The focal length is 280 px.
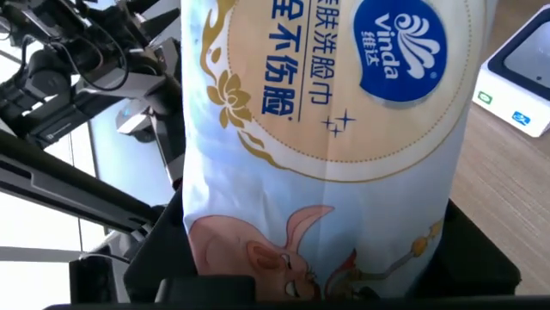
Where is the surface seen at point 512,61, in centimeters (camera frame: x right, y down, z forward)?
(27.6, -10.8, 32.1)

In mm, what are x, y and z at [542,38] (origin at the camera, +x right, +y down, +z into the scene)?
(305, -132, 315)

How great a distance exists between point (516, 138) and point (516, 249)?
134mm

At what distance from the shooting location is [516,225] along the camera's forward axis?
0.312m

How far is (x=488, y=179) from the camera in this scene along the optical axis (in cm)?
33.9

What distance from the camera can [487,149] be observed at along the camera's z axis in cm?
35.2

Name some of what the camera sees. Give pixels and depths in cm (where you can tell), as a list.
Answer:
- scanner (520, 77): 31.0 cm
- pack (326, 128)

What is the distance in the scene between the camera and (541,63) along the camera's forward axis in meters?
0.307

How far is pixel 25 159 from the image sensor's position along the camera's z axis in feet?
0.831

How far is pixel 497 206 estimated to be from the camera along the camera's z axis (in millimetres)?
326

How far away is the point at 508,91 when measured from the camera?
1.038ft

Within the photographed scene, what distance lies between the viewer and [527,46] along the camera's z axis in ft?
1.047

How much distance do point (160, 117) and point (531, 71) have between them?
25.62 inches

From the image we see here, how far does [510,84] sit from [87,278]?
0.675 meters

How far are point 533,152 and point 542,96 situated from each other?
0.236 ft
